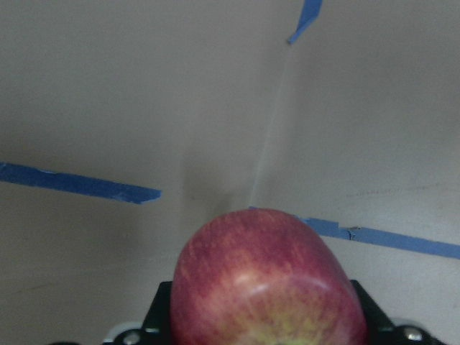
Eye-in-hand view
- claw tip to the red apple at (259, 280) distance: 3cm
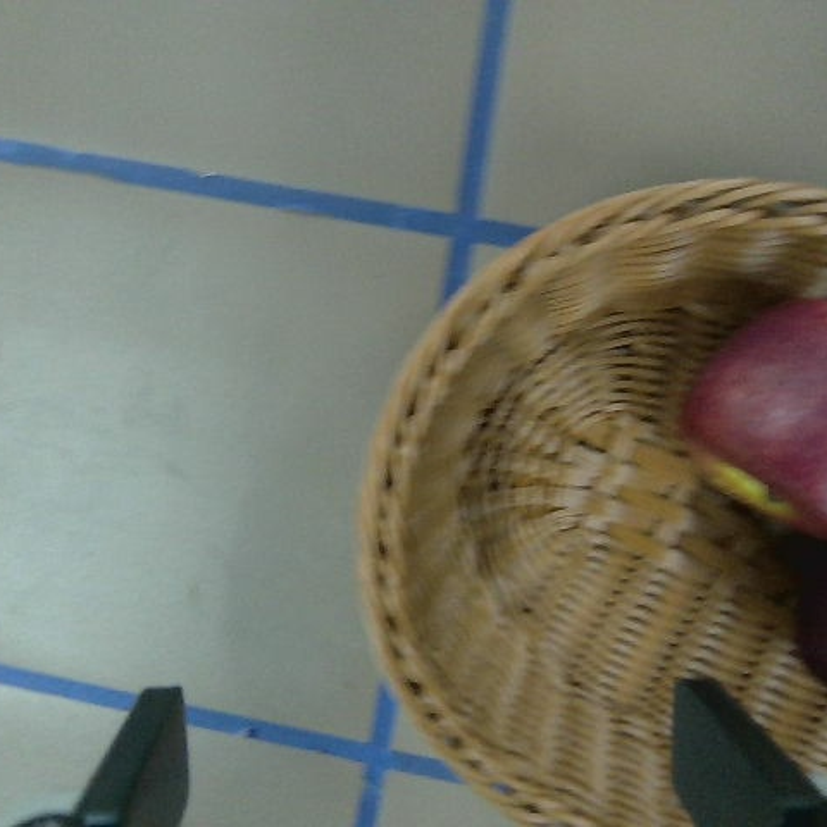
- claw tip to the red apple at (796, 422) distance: 17cm
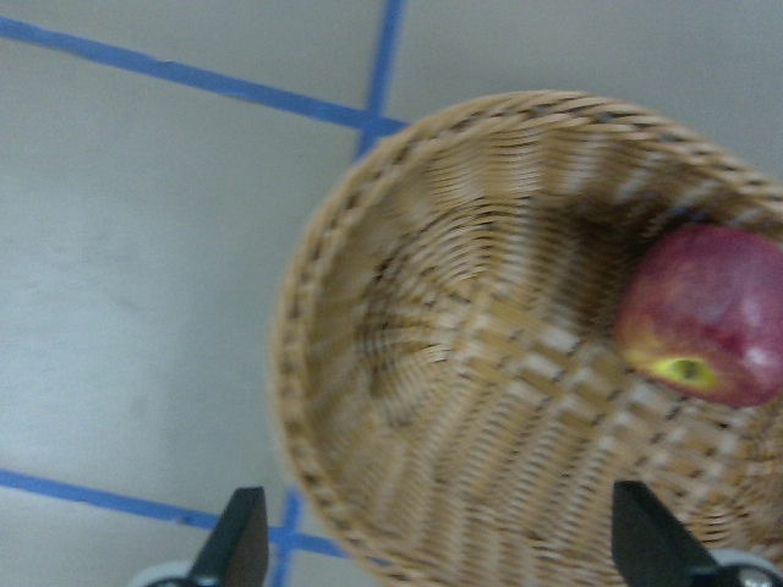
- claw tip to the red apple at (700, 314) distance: 16cm
